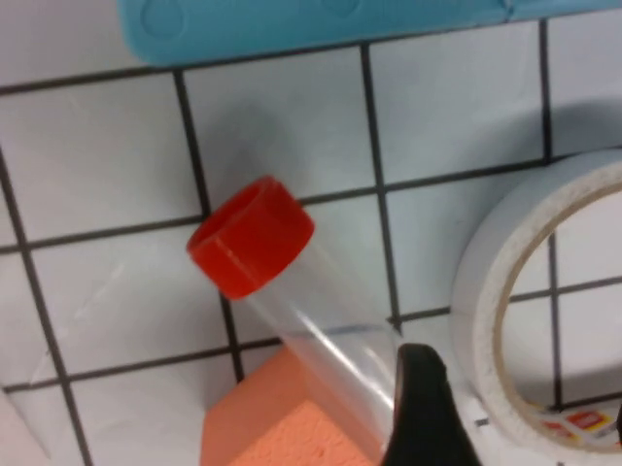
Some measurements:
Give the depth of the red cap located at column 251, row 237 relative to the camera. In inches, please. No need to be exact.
5 in
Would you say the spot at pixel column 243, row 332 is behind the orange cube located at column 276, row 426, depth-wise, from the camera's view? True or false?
true
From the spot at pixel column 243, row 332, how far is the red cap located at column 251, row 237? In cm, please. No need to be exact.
5 cm
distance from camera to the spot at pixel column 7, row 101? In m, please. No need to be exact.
0.15 m
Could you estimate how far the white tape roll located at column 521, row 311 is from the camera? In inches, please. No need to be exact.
7 in
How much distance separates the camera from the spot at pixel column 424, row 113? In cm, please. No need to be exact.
17 cm
